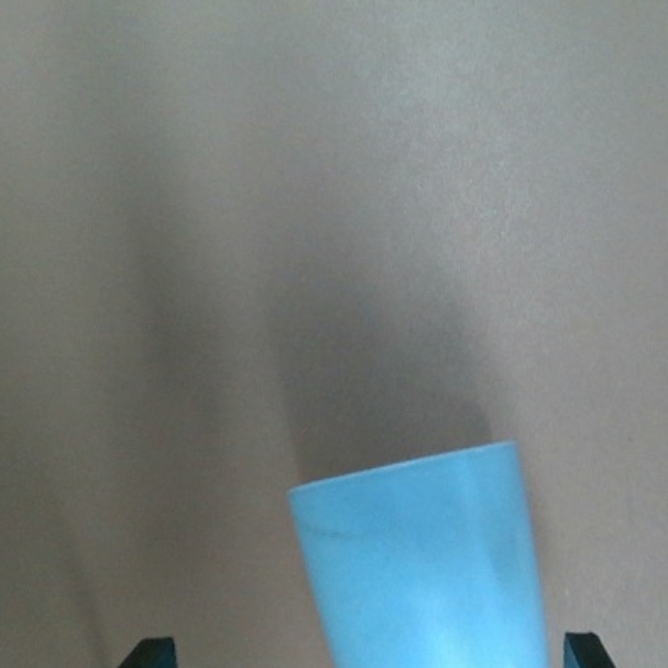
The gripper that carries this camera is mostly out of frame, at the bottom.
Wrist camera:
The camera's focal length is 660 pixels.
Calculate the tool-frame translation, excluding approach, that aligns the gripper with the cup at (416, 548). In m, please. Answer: 0.011 right, 0.021 up
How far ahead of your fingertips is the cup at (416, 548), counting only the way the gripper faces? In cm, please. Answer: 1.4
